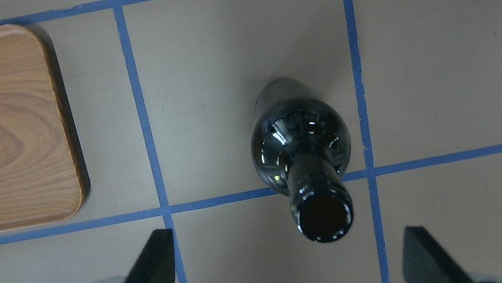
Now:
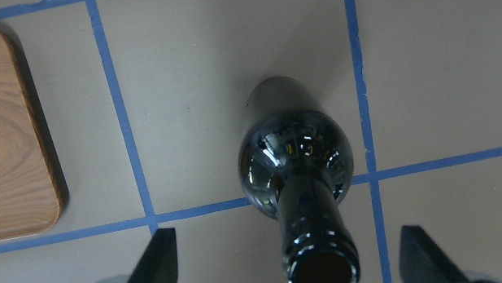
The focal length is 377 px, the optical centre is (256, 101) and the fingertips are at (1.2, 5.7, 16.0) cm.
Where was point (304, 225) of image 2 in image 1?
[307, 180]
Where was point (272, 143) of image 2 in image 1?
[281, 126]
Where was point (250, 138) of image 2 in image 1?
[260, 125]
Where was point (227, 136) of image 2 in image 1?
[238, 132]
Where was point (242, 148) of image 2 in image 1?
[254, 134]
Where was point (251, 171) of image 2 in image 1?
[263, 153]
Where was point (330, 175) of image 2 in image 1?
[331, 154]
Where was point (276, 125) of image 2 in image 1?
[283, 112]
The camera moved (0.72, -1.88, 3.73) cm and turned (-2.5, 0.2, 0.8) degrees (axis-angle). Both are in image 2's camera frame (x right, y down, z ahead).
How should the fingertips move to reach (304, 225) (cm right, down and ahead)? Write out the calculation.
In image 1: (307, 180)
Lens distortion: small
Corrected for the turn = (307, 180) rotated by (2.5, -0.2, -0.8) degrees = (306, 162)
Parallax in y = 162 − 225 = -63 px
Pixels from centre = 162 − 101 = 61 px
Depth = (focal length × move down − pixels from centre × move ahead) / parallax = (377 × (-1.88) − 61 × 3.73) / (-63) = (-708.76 − 227.53) / (-63) = -936.29 / (-63) = 14.9 cm
Right of the camera = (x − centre x) × depth / focal length = (304 − 256) × 14.9 / 377 = 1.9 cm
Down from the camera = (y − centre y) × depth / focal length = (225 − 101) × 14.9 / 377 = 4.9 cm
Offset = (right, down, depth) − fingertips = (1.9, 4.9, 14.9) − (1.2, 5.7, 16.0) = (0.7, -0.8, -1.1) cm
Between the fingers? yes
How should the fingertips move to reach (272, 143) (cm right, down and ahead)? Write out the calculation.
In image 1: (281, 126)
Lens distortion: small
Corrected for the turn = (281, 126) rotated by (2.5, -0.2, -0.8) degrees = (280, 109)
Parallax in y = 109 − 143 = -34 px
Pixels from centre = 109 − 101 = 8 px
Depth = (focal length × move down − pixels from centre × move ahead) / parallax = (377 × (-1.88) − 8 × 3.73) / (-34) = (-708.76 − 29.84) / (-34) = -738.6 / (-34) = 21.7 cm
Right of the camera = (x − centre x) × depth / focal length = (272 − 256) × 21.7 / 377 = 0.9 cm
Down from the camera = (y − centre y) × depth / focal length = (143 − 101) × 21.7 / 377 = 2.4 cm
Offset = (right, down, depth) − fingertips = (0.9, 2.4, 21.7) − (1.2, 5.7, 16.0) = (-0.3, -3.3, 5.7) cm
Between the fingers? no
